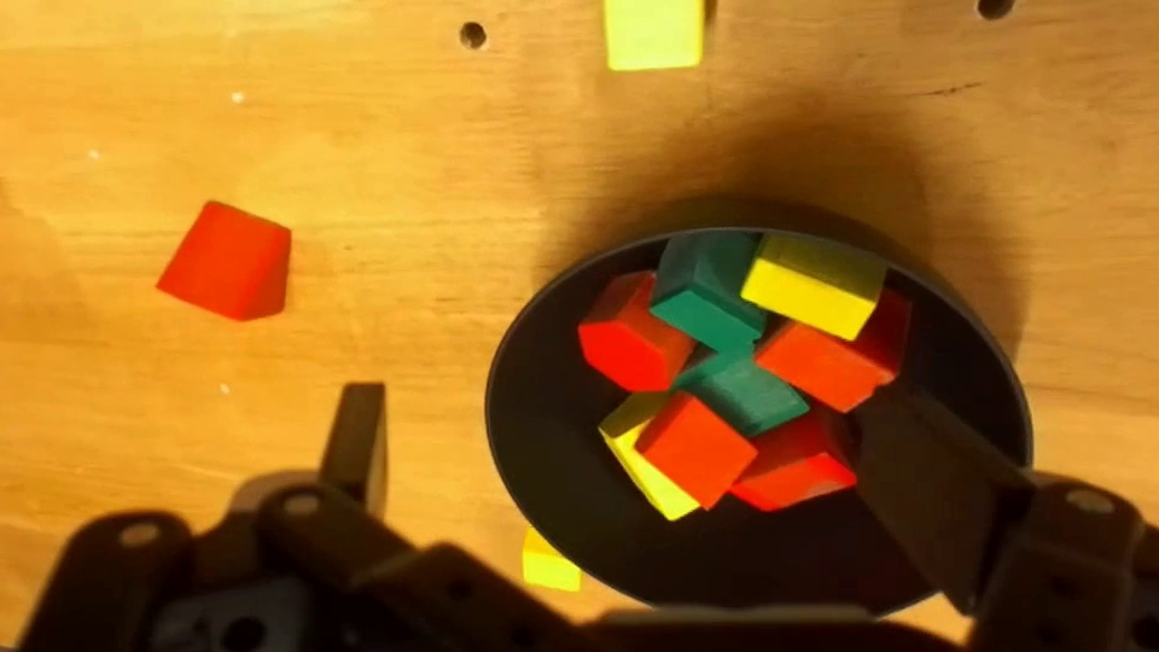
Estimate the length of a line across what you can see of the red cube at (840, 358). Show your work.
Actual size ≈ 4.0 cm
Edge pixels: (781, 377), (905, 338)
Apparent size = √((905 - 781)² + (377 - 338)²) = 130 px
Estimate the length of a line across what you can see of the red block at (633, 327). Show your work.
Actual size ≈ 3.8 cm
Edge pixels: (596, 302), (685, 363)
Apparent size = √((685 - 596)² + (363 - 302)²) = 108 px
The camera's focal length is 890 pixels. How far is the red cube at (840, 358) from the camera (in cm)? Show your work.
Depth = focal length · actual size / apparent size = 890 · 4.0 / 130 = 27.4 cm
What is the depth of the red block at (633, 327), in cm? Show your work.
Depth = focal length · actual size / apparent size = 890 · 3.8 / 108 = 31.3 cm
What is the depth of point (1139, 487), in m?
0.33
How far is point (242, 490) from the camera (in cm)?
45.3
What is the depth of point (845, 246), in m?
0.24
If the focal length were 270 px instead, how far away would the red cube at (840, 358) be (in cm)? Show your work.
Depth = focal length · actual size / apparent size = 270 · 4.0 / 130 = 8.3 cm
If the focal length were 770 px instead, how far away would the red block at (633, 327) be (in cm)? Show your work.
Depth = focal length · actual size / apparent size = 770 · 3.8 / 108 = 27.1 cm
